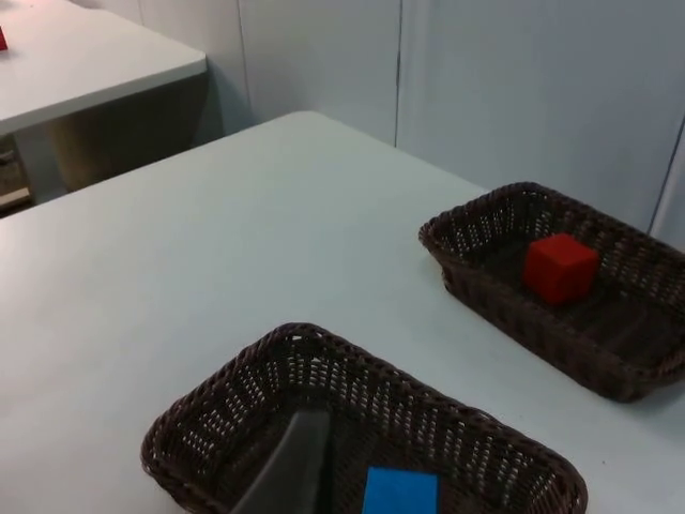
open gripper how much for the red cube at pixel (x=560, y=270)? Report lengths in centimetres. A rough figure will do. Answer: My estimate is 7 cm.
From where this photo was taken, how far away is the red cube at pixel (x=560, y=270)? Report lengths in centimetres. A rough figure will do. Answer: 65 cm.
